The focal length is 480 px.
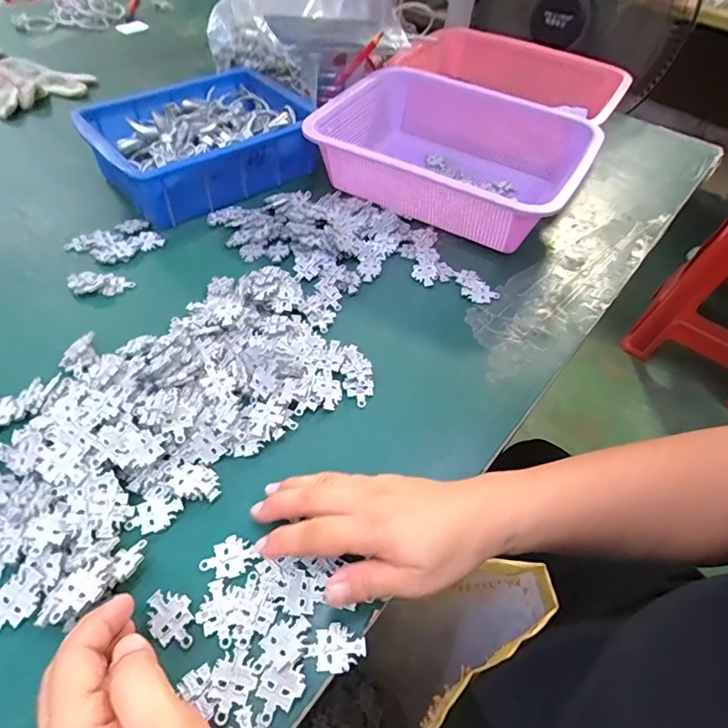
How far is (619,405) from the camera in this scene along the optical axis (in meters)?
1.293

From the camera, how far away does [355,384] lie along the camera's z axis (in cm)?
40.8

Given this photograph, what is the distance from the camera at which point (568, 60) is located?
72.0cm

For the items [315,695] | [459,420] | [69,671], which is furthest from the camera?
[459,420]

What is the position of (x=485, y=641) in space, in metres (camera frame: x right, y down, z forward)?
(0.142, 0.324, 0.562)

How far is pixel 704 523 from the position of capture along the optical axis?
0.299 meters

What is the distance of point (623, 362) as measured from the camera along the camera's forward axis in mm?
1459

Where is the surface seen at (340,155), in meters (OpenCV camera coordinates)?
(-0.025, -0.228, 0.528)

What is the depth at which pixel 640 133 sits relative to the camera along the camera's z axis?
75.6cm

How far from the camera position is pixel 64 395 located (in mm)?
376

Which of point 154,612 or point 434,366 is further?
point 434,366

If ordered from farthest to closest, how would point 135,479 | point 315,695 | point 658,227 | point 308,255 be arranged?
point 658,227, point 308,255, point 135,479, point 315,695

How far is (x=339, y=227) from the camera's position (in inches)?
20.72

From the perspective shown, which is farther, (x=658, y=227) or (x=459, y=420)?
(x=658, y=227)

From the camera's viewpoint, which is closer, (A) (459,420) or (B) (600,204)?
(A) (459,420)

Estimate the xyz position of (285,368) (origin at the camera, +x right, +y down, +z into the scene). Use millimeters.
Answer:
(-65, 4, 399)

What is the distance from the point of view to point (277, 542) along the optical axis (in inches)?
11.43

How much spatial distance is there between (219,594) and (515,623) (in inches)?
14.38

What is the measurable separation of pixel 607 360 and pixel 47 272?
4.665 feet

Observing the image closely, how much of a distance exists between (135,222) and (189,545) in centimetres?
37.5

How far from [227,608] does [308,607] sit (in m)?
0.049

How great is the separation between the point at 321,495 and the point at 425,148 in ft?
1.706

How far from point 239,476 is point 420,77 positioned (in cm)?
54.4
